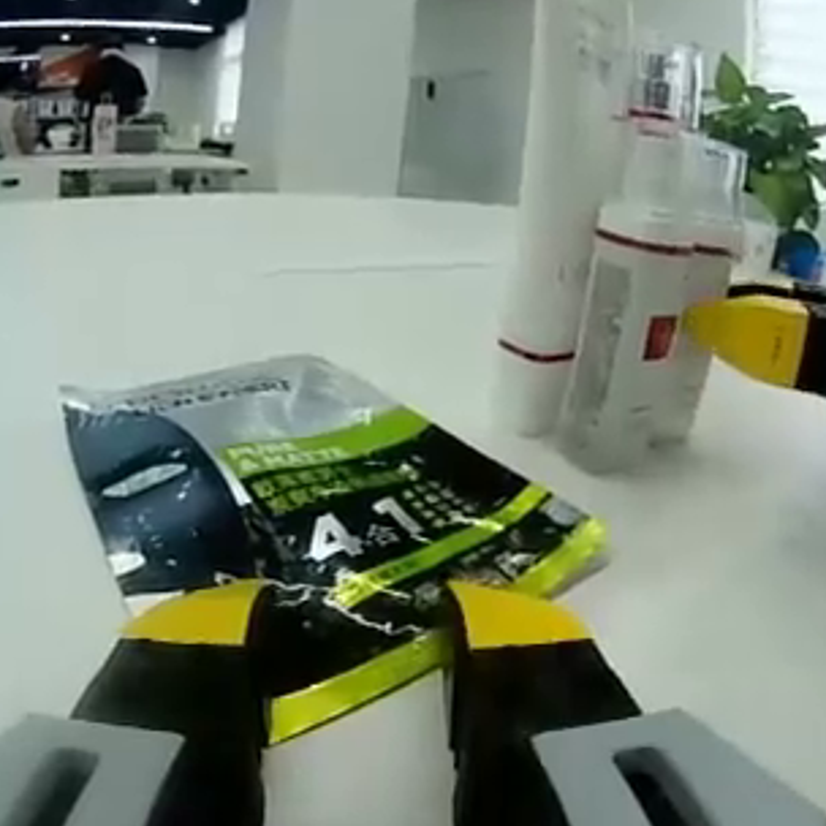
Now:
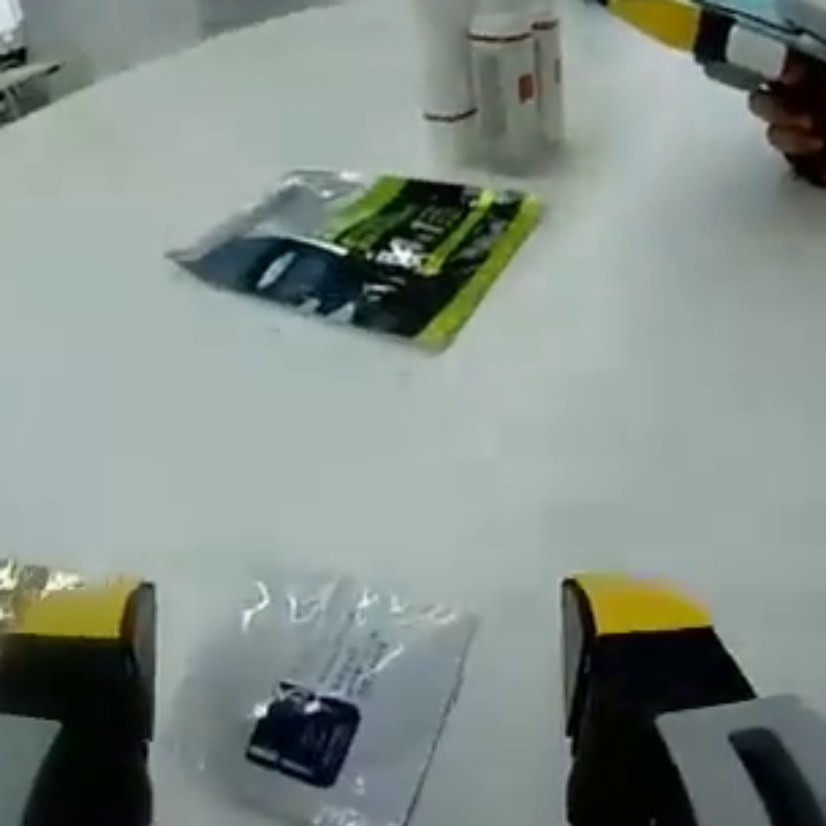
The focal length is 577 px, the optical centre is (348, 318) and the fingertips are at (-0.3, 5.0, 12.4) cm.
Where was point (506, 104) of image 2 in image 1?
[619, 357]
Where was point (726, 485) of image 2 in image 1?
out of view
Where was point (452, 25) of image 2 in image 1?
[574, 205]
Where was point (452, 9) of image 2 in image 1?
[580, 180]
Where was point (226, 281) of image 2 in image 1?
[86, 464]
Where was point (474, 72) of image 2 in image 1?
[587, 290]
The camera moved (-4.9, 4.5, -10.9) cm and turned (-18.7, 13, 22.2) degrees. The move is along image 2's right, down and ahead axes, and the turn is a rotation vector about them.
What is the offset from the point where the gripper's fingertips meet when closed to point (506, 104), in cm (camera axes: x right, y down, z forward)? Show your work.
Same point in image 1: (619, 357)
Lens distortion: large, but it has little effect on this depth
Corrected for the turn = (619, 357) rotated by (18.7, -13, -22.2) degrees = (444, 93)
Shift in x = 444 - 506 = -62 px
Pixels from centre = 444 - 348 = 96 px
Depth = (focal length * move right - pixels from centre * move ahead) / shift = (577 * (-4.9) - 96 * (-10.9)) / (-62) = (-2827.3 - (-1046.4)) / (-62) = -1780.9 / (-62) = 28.7 cm
Right of the camera ~ 8.5 cm
Down from the camera ~ -11.5 cm
From the fingertips = (right, down, depth) - fingertips = (8.5, -11.5, 28.7) - (-0.3, 5.0, 12.4) = (8.8, -16.5, 16.3) cm
Would closing now pinch that exact spot? no
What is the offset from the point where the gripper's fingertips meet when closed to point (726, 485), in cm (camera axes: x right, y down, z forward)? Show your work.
Same point in image 1: out of view, so can't triangulate
Estimated depth ~ 13.3 cm
Right of the camera ~ 10.8 cm
Down from the camera ~ 4.7 cm
From the fingertips = (right, down, depth) - fingertips = (10.8, 4.7, 13.3) - (-0.3, 5.0, 12.4) = (11.1, -0.3, 0.9) cm
Would closing now pinch that exact spot? no
